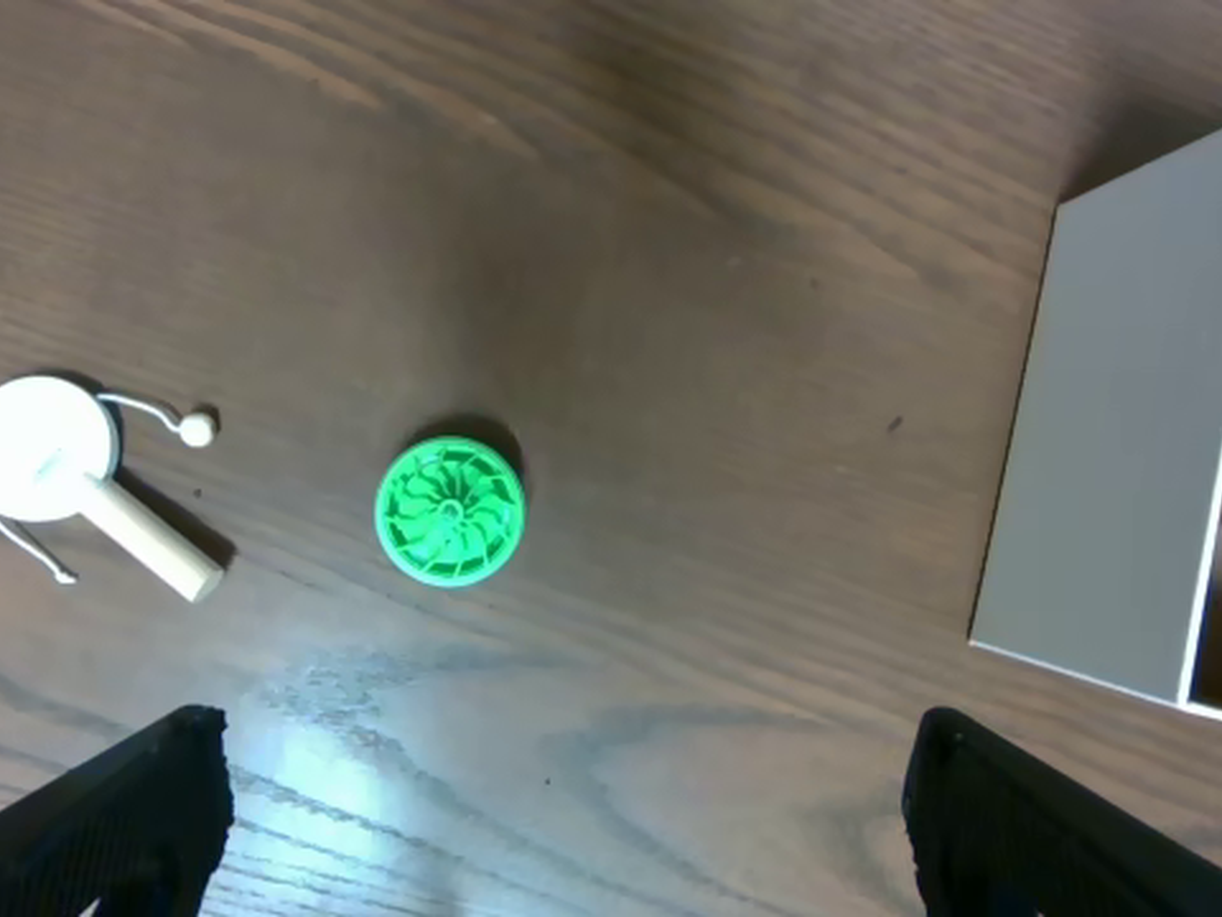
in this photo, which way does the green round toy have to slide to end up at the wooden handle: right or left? left
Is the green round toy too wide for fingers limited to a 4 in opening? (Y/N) N
